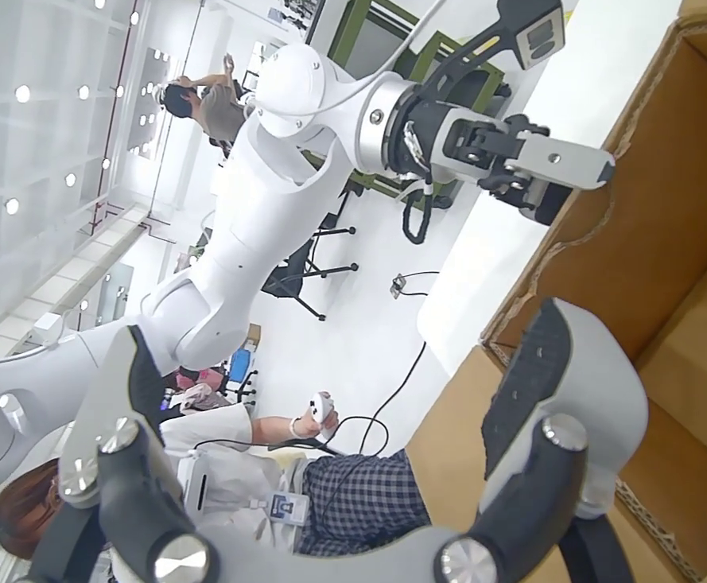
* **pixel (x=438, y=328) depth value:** 62.5 cm.
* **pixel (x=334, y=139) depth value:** 32.0 cm.
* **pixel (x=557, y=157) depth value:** 21.3 cm.
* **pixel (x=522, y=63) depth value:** 28.5 cm.
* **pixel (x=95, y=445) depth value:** 7.8 cm.
